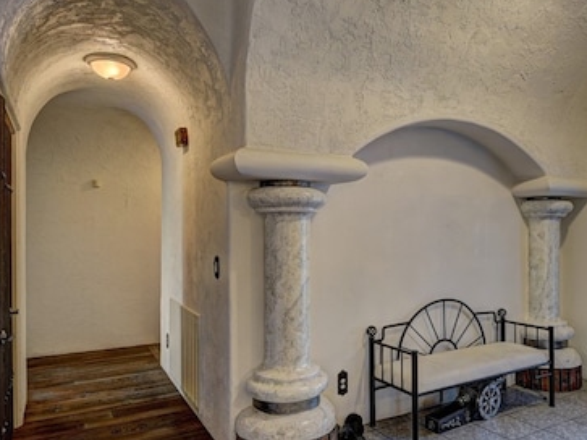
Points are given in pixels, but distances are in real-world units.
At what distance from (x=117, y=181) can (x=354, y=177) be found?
3.98 m

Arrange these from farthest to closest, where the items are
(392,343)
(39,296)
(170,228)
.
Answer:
(39,296) > (170,228) > (392,343)

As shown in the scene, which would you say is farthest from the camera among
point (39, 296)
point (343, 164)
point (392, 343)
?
point (39, 296)

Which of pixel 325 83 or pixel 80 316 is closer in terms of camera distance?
pixel 325 83

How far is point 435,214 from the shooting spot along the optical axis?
3.52m

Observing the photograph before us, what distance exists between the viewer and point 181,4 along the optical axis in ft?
8.31

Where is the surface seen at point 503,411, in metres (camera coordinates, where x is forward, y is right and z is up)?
(3.26, 1.56, -1.42)

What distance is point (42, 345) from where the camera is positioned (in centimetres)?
566

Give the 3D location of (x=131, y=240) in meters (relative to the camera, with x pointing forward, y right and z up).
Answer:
(6.06, -1.90, -0.24)

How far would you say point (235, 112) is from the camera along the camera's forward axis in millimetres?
2702

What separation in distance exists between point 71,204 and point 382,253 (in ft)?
13.2

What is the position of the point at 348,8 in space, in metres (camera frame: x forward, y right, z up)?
(2.60, 0.32, 1.18)

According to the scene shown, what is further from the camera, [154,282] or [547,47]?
[154,282]

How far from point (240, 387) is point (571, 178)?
10.1 feet

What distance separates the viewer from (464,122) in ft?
10.5

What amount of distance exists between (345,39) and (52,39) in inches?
70.3

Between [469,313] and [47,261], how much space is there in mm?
4631

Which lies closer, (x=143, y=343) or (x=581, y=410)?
(x=581, y=410)

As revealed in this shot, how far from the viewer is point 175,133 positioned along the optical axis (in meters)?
4.02

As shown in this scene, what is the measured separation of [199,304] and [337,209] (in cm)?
122

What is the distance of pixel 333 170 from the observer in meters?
2.71

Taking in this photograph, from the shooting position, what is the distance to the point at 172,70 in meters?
3.38

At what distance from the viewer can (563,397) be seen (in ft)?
11.4
